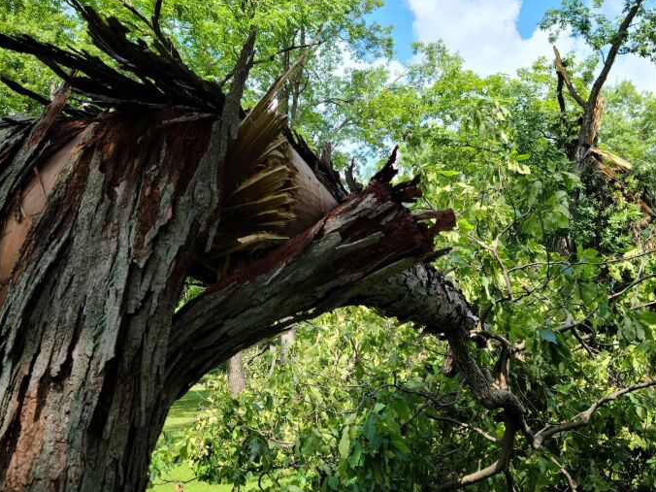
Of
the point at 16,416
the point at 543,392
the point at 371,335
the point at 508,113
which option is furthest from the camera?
the point at 543,392

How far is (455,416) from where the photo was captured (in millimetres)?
4781

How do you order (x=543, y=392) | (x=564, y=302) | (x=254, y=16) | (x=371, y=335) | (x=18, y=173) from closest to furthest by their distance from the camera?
1. (x=18, y=173)
2. (x=564, y=302)
3. (x=371, y=335)
4. (x=543, y=392)
5. (x=254, y=16)

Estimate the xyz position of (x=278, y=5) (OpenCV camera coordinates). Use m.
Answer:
(-0.98, -4.84, 10.61)

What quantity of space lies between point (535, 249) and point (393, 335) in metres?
1.38

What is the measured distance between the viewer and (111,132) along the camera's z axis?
1.49m

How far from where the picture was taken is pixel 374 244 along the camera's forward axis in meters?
1.63

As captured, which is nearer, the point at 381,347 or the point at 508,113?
the point at 508,113

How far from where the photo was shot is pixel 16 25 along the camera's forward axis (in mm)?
9431

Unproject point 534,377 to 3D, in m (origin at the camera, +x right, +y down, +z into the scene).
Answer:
(2.08, 1.33, 5.36)

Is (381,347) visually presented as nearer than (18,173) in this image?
No

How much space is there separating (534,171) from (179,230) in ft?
9.11

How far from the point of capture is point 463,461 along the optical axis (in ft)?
15.9

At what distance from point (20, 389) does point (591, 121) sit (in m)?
17.1

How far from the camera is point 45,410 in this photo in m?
1.20

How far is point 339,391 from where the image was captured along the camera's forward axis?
5060 mm

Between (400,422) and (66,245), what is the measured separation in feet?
9.18

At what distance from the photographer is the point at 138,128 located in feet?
4.90

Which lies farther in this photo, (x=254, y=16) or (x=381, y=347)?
(x=254, y=16)

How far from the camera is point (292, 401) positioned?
200 inches

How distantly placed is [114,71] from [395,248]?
0.96 m

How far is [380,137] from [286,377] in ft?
55.6

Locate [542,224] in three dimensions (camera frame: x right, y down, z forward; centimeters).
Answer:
(129, -13, 316)
